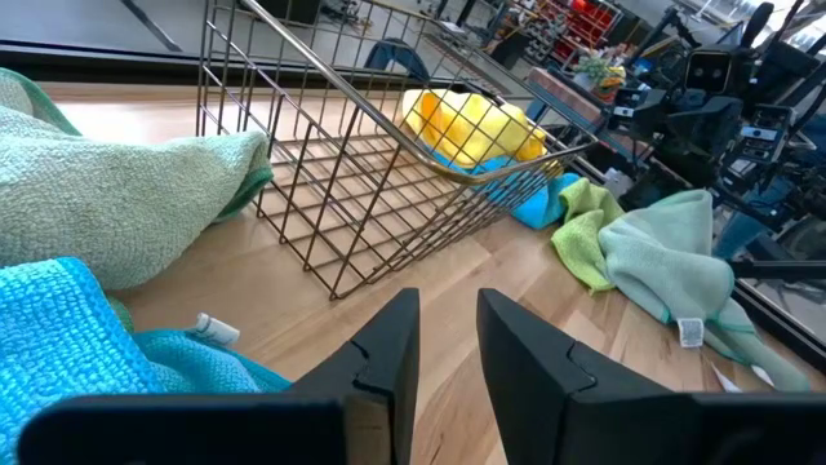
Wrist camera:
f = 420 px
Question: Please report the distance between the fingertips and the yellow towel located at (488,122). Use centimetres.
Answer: 41.2 cm.

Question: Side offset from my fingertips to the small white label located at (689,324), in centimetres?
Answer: 28.1 cm right.

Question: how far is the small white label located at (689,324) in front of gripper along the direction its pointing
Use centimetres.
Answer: 28.8 cm.

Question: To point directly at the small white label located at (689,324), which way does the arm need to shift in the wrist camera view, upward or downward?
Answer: Down.

